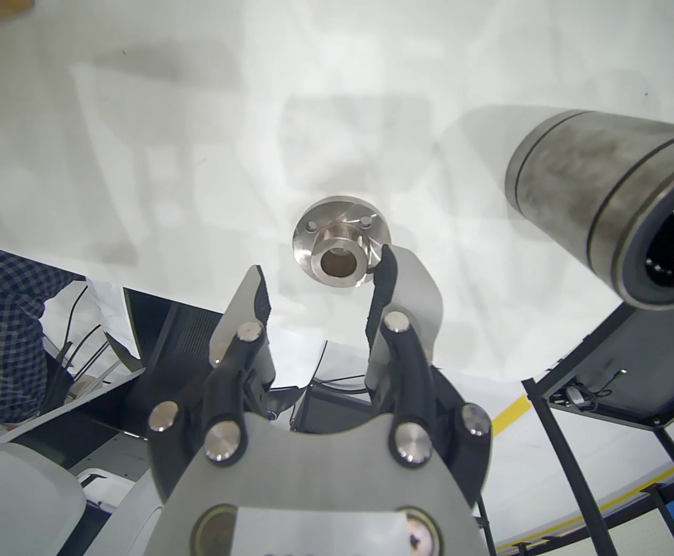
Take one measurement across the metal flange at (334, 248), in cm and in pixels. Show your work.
Actual span ≈ 4.7 cm
Opposite edges: (317, 280), (363, 200)
Span in the image = sqrt((363 - 317)^2 + (280 - 200)^2) = 92 px
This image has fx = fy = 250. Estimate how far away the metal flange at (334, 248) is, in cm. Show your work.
Distance from the camera = focal length * actual span / span in the image = 250 * 4.7 / 92 = 12.8 cm
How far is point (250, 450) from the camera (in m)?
0.058
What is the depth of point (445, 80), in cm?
9.9
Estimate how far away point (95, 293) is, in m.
0.569
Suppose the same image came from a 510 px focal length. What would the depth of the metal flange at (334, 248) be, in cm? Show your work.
Distance from the camera = focal length * actual span / span in the image = 510 * 4.7 / 92 = 26.1 cm
